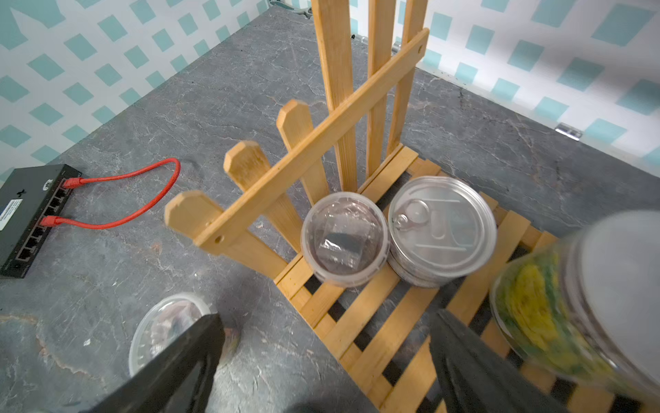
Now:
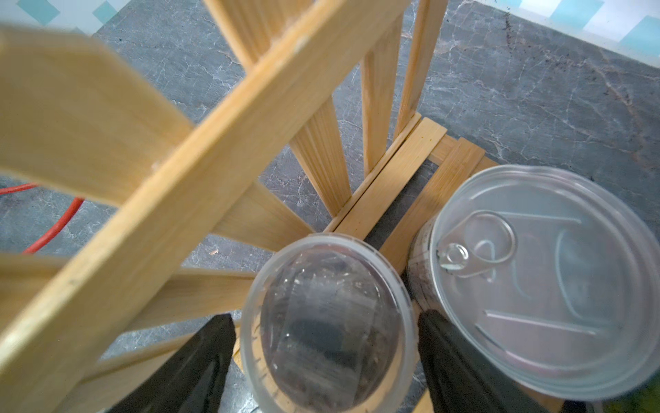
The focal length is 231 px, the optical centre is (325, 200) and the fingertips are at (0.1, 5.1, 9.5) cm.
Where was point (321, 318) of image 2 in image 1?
[342, 232]
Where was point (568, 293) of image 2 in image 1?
[453, 234]
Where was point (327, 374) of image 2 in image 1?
[345, 256]
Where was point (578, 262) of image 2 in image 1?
[458, 221]
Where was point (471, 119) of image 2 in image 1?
[436, 150]
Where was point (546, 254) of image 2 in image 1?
[444, 218]
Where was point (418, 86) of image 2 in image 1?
[399, 128]
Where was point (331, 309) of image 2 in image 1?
[347, 228]
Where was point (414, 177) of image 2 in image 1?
[397, 181]
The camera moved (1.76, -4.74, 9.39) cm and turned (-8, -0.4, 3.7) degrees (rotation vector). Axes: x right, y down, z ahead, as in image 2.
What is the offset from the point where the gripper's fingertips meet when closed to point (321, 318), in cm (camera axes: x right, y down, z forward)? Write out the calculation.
Match in image 1: (342, 232)
Lens distortion: small
With the camera's turn undone = (342, 232) rotated by (8, 0.4, -3.7) degrees = (344, 198)
Disparity in y = 198 - 318 = -120 px
Pixels from centre = 198 - 200 = -2 px
Depth = (focal length * move down - pixels from centre * move ahead) / disparity = (231 * (-4.74) - (-2) * 9.39) / (-120) = (-1094.94 - (-18.78)) / (-120) = -1076.16 / (-120) = 9.0 cm
Right of the camera ~ -0.2 cm
Down from the camera ~ 4.2 cm
Offset = (right, down, depth) - fingertips = (-0.2, 4.2, 9.0) - (0.1, 5.1, 9.5) = (-0.3, -0.9, -0.5) cm
If I closed now, would that point be between the fingertips? yes
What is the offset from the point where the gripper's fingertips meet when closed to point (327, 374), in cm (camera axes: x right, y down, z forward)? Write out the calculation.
Match in image 1: (345, 256)
Lens distortion: small
With the camera's turn undone = (345, 256) rotated by (8, 0.4, -3.7) degrees = (349, 221)
Disparity in y = 221 - 374 = -153 px
Pixels from centre = 221 - 200 = 21 px
Depth = (focal length * move down - pixels from centre * move ahead) / disparity = (231 * (-4.74) - 21 * 9.39) / (-153) = (-1094.94 - 197.19) / (-153) = -1292.13 / (-153) = 8.4 cm
Right of the camera ~ 0.1 cm
Down from the camera ~ 5.9 cm
Offset = (right, down, depth) - fingertips = (0.1, 5.9, 8.4) - (0.1, 5.1, 9.5) = (0.0, 0.8, -1.1) cm
If I closed now, would that point be between the fingertips? yes
